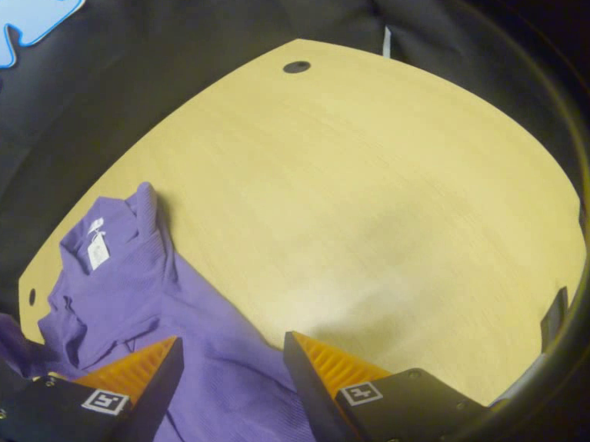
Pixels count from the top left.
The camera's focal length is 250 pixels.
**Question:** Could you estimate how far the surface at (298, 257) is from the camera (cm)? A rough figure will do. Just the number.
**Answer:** 24

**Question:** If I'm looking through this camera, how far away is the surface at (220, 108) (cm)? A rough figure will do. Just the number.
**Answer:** 42

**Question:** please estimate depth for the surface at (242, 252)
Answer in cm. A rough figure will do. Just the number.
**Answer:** 26

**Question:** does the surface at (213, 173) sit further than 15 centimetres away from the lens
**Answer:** Yes.

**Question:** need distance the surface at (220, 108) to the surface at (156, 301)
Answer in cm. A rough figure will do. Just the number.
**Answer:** 40

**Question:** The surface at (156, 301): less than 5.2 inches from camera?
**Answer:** No.

